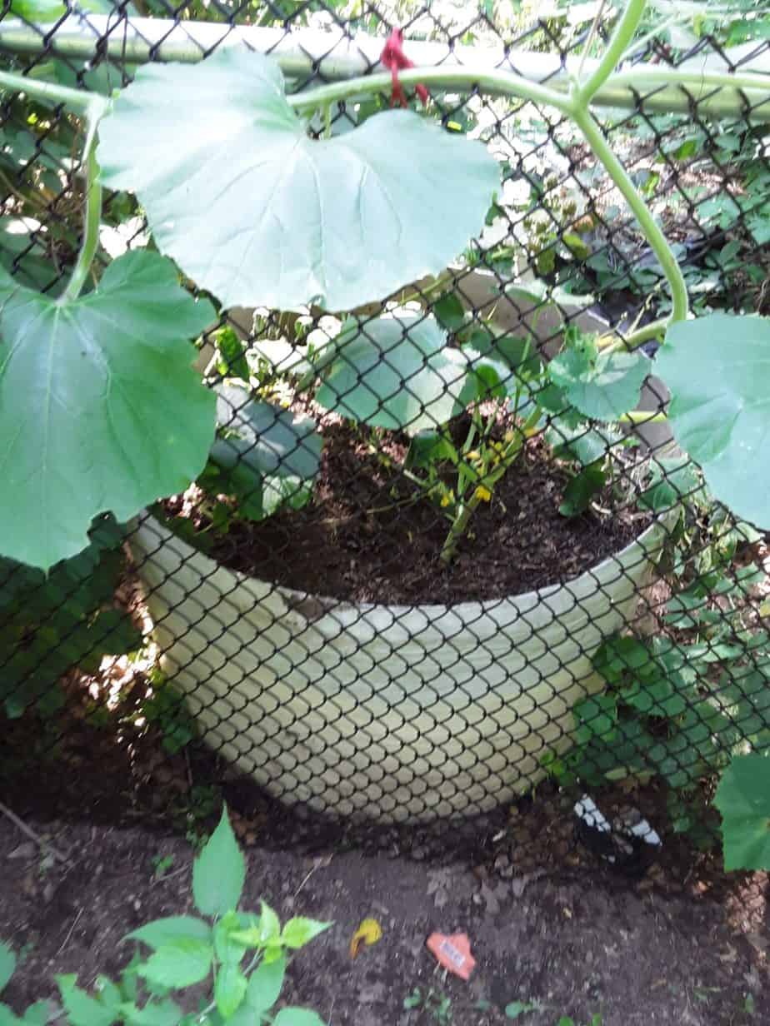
whats closer to the camera the green stem at 432,79 or the white planter at 382,678
The green stem
whats closer to the camera the spot at pixel 74,694 or the green shrub leaf at 288,188
The green shrub leaf at 288,188
whats closer to the camera the spot at pixel 242,431 or the spot at pixel 274,43
The spot at pixel 274,43
How far away from the viewer does the spot at pixel 613,751 sit in feet?
About 4.8 ft
Length of the straight line joining the green shrub leaf at 288,188 and the green stem at 432,79 in feet?
About 0.6 ft
